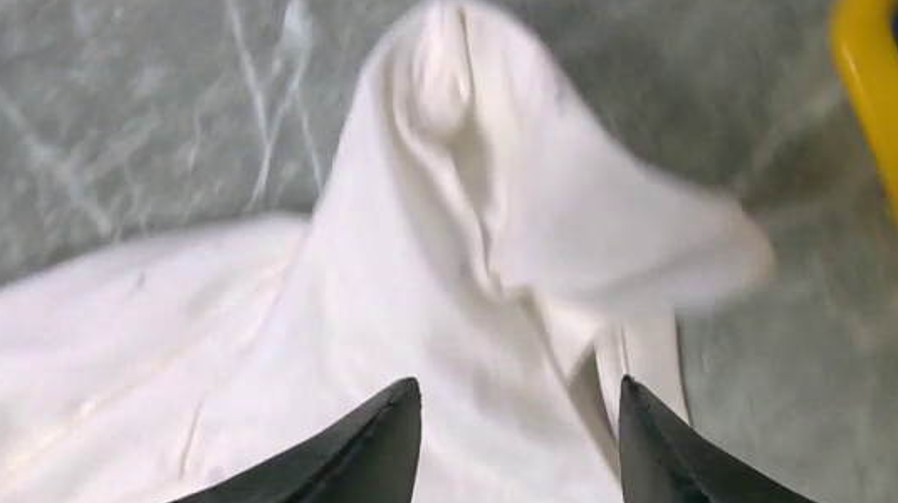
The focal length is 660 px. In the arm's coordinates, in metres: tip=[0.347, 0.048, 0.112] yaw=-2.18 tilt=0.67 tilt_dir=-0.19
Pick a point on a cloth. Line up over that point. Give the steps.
Cloth: pixel (487, 252)
Spot straight below the gripper: (594, 316)
Offset right in the picture ≈ -0.036 m
Offset up in the picture ≈ 0.020 m
Picture right, in the arm's axes = (cos(yaw), sin(yaw)) = (cos(-2.18), sin(-2.18)) = (-0.572, -0.820)
Picture up, in the arm's axes = (-sin(yaw), cos(yaw)) = (0.820, -0.572)
Move = offset right × picture right + offset up × picture up = -0.036 × (-0.572, -0.820) + 0.020 × (0.820, -0.572) = (0.037, 0.018) m
New position = tip + move = (0.347, 0.048) + (0.037, 0.018) = (0.384, 0.066) m
Length of the move = √(0.037² + 0.018²) = 0.041 m
Lined up before the move (within 0.02 m)? 0.041 ≥ 0.02, so no
